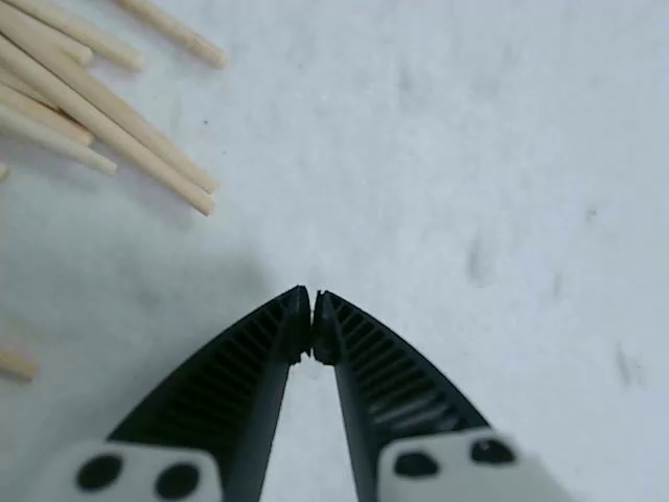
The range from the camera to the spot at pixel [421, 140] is 190 mm.
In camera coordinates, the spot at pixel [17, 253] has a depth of 141 mm.
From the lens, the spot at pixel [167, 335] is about 154 mm away.
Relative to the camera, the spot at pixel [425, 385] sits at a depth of 99 mm.
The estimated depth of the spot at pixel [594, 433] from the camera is 210 mm.
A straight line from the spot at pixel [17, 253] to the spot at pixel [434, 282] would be 142 mm long.
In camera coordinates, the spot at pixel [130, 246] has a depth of 152 mm.
